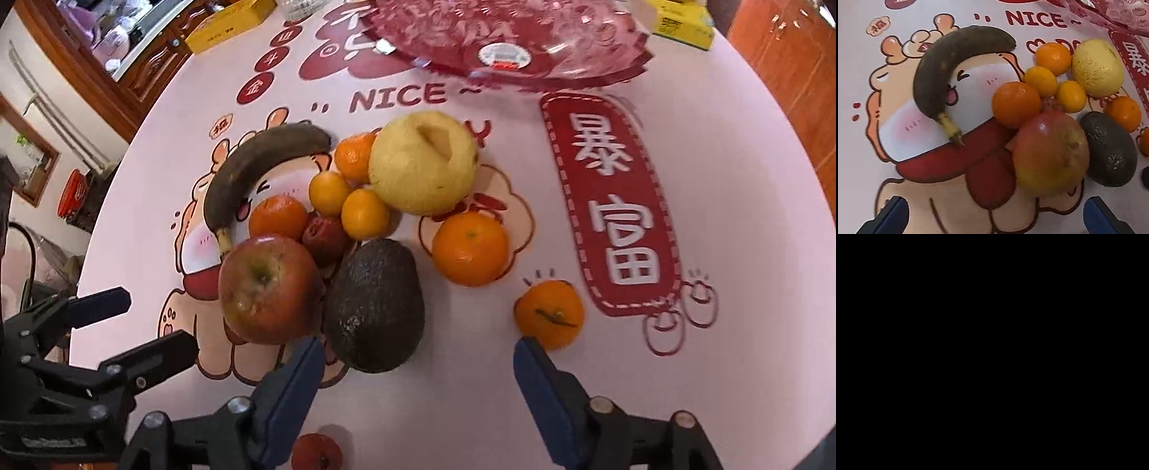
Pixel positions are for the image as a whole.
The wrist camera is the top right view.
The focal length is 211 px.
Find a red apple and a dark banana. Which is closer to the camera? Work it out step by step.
Red apple: at (1049, 154), depth ≈ 13.9 cm
Dark banana: at (947, 64), depth ≈ 19.1 cm
Depths: 13.9 < 19.1
Closer: red apple
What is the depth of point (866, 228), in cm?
7.5
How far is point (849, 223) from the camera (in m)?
0.155
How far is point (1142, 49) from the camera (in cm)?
29.6
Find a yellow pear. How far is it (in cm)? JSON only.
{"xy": [1096, 67], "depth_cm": 18.3}
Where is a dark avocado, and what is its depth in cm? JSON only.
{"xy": [1110, 148], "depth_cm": 16.7}
